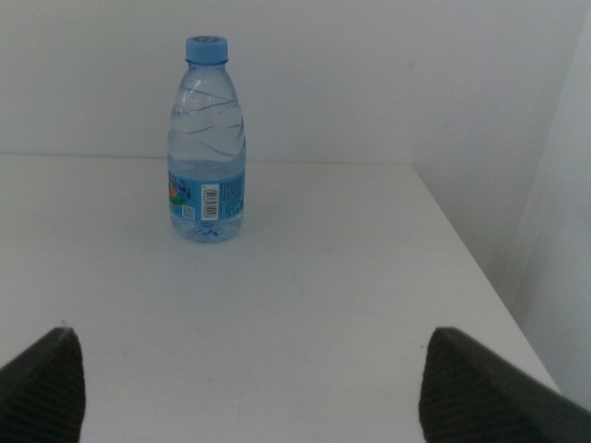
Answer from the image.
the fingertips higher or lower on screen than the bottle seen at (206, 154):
lower
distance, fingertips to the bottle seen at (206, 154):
0.336 m
